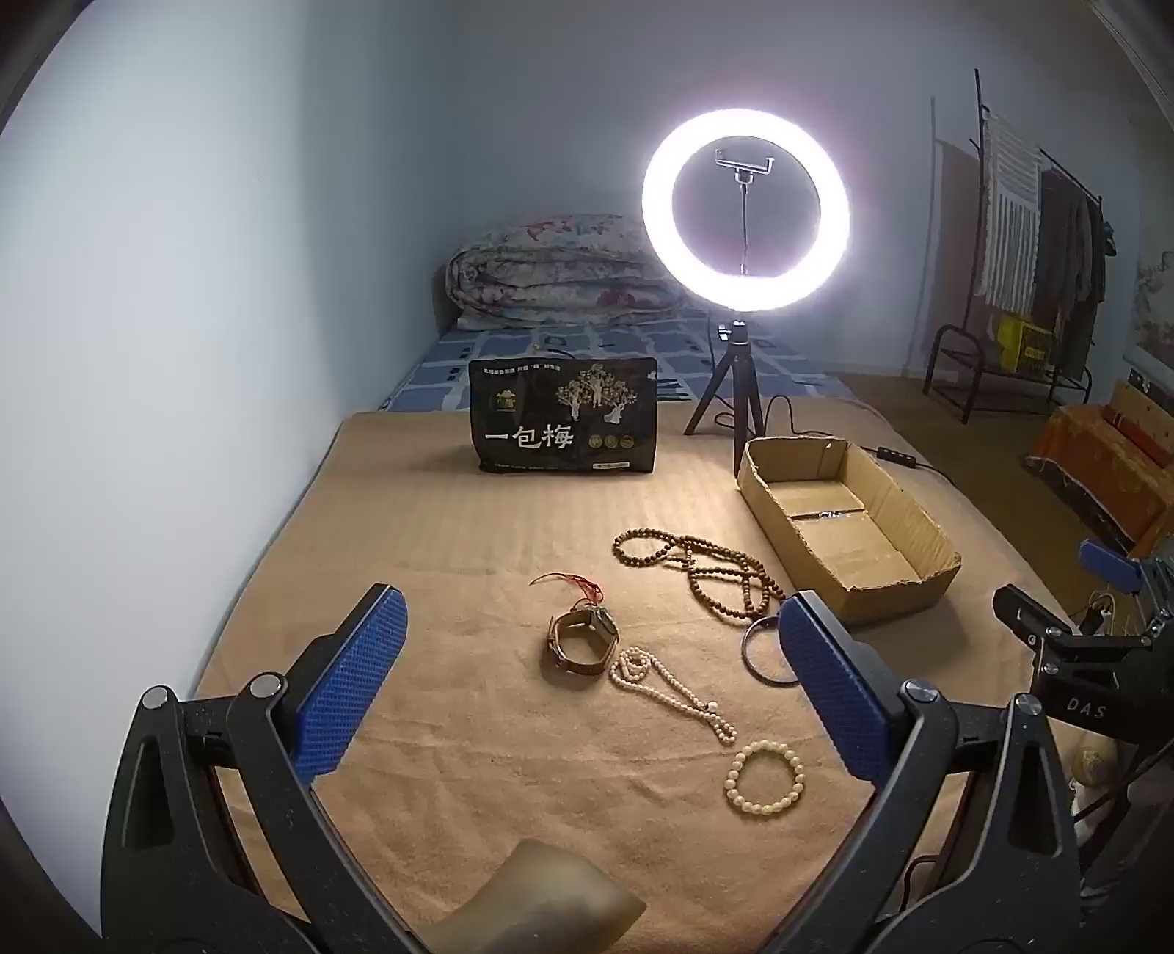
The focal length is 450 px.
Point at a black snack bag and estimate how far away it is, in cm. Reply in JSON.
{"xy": [540, 412], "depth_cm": 56.6}
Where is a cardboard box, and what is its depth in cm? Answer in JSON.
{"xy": [850, 538], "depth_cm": 45.6}
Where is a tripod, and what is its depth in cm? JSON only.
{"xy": [743, 177], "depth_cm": 43.7}
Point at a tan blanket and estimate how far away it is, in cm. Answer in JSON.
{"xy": [478, 750], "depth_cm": 27.4}
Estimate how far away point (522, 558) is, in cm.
45.2
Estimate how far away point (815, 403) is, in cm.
79.3
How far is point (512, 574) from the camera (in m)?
0.43
